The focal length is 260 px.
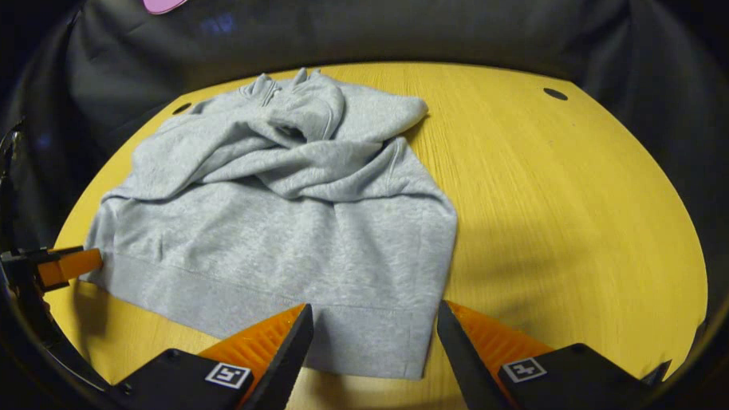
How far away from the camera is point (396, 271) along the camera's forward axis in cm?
17.2

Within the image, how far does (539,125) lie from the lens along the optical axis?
293 mm

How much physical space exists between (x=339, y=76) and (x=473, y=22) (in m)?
0.33

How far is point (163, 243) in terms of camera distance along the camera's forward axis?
196 mm

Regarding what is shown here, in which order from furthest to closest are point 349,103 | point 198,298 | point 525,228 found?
point 349,103, point 525,228, point 198,298

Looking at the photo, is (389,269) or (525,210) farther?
(525,210)

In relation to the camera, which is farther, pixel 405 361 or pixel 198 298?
pixel 198 298

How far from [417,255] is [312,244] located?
7.9cm

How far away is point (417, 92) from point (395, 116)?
0.17 meters

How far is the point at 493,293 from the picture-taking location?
15.5 cm

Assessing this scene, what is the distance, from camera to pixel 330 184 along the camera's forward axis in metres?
0.21

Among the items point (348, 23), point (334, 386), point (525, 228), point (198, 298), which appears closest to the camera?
point (334, 386)

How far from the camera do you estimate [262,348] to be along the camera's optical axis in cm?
9.4

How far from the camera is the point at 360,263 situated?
6.89 inches

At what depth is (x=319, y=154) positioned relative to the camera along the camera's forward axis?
0.21 m

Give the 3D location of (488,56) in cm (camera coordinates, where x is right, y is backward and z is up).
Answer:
(28.5, -45.1, 39.3)

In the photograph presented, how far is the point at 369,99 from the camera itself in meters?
0.30

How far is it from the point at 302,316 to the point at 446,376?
9.8cm

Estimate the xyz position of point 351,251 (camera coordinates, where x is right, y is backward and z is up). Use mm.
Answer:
(-10, -182, -38)

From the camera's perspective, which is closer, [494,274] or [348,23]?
[494,274]

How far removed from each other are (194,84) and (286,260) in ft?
2.42

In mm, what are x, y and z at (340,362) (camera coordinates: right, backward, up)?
(-16, -132, -111)
